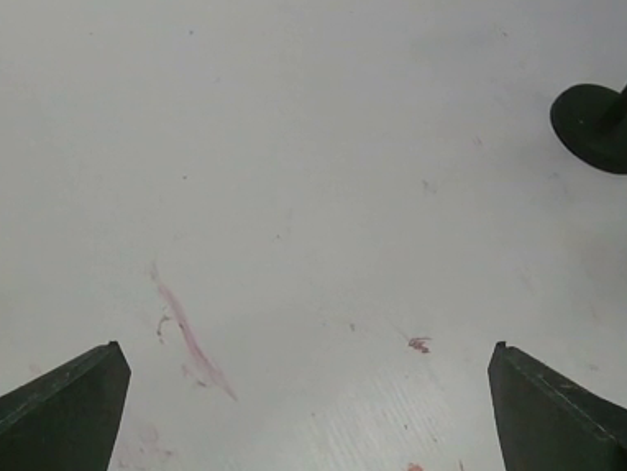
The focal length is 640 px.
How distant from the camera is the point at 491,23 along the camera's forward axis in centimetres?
70.7

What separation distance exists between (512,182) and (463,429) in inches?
9.56

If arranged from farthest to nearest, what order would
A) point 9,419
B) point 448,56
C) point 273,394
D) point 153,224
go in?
point 448,56
point 153,224
point 273,394
point 9,419

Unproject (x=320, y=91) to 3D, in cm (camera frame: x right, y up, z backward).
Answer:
(0.7, 12.8, -58.7)

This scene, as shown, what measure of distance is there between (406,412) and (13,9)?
1.537 ft

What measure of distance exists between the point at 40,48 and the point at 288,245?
0.888 ft

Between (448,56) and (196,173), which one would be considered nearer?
(196,173)

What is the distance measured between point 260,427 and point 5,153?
0.274 meters

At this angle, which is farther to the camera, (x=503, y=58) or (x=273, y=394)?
(x=503, y=58)

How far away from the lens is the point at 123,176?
0.487 meters

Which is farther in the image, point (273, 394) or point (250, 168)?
point (250, 168)

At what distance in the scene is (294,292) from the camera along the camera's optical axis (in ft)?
1.502

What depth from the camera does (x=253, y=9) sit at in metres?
0.636

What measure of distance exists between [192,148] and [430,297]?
0.720 ft

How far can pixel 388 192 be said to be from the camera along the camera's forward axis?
20.94 inches

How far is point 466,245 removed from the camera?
517 mm

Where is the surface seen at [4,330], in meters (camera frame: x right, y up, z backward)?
(-0.192, -0.059, -0.400)

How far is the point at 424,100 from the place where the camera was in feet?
1.997

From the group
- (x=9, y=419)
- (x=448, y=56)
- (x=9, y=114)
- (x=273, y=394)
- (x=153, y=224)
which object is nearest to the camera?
(x=9, y=419)

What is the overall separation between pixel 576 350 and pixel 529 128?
0.236 metres

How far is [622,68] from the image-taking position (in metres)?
0.714

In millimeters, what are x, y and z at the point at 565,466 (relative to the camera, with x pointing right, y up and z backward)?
(40, -37, -99)

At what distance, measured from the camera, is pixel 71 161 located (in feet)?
1.594
